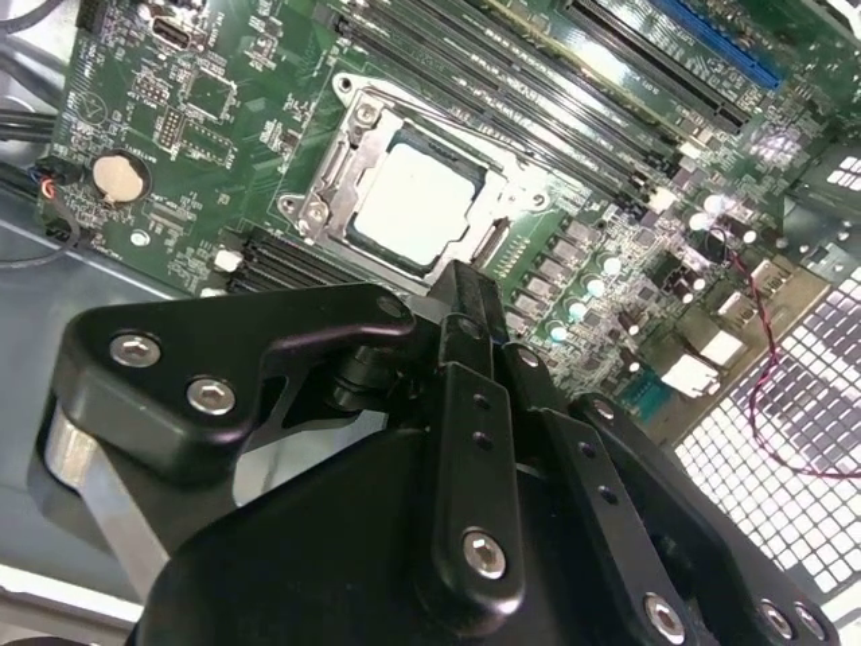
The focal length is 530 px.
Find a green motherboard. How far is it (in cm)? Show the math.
Position in the image: (567, 147)
Edges: (73, 209), (784, 209)
Span in the image = 784 - 73 = 711 px
Real span: about 32.1 cm
Depth = focal length * real span / span in the image = 530 * 32.1 / 711 = 23.9 cm
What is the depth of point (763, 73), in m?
0.21
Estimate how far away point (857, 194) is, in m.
0.21
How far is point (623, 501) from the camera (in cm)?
8.4
